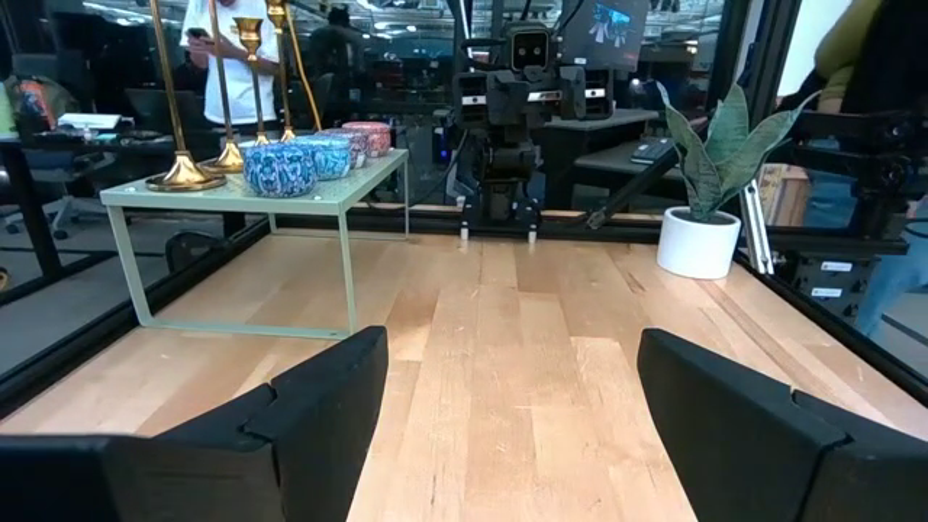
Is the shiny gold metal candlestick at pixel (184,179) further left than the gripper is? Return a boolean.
true
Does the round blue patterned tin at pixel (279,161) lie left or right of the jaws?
left
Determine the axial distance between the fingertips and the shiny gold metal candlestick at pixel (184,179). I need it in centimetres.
approx. 32.9 centimetres
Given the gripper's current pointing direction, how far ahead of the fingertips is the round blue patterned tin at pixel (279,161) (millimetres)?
approx. 313 millimetres
